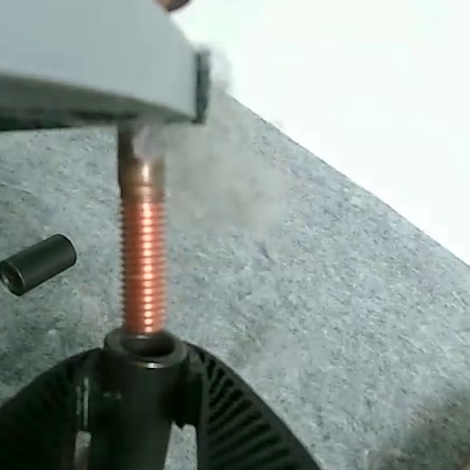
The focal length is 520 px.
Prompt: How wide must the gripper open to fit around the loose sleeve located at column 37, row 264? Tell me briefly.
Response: 0.018 m or so.

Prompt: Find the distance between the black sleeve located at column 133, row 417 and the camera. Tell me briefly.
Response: It's roughly 0.115 m from the lens.

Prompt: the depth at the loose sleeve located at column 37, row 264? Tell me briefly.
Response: Somewhere near 0.236 m.

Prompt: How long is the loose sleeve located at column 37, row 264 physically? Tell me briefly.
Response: I'd say 0.037 m.

